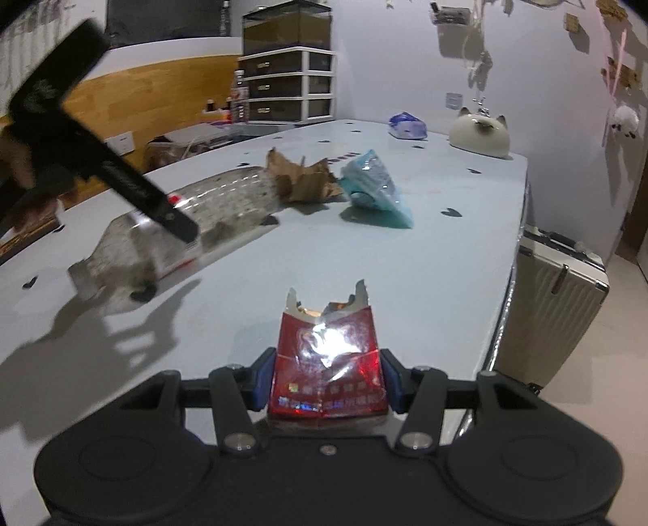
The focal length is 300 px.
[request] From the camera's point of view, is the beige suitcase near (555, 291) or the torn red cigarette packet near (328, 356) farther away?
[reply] beige suitcase
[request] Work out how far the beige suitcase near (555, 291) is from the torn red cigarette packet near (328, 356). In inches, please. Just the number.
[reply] 33.8
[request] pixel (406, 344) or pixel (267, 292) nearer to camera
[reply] pixel (406, 344)
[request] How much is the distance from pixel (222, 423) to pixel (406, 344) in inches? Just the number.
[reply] 5.8
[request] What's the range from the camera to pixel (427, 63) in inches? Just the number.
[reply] 30.7
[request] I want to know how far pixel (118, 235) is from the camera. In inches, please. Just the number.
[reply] 7.6
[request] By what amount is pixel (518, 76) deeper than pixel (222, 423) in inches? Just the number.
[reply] 22.2
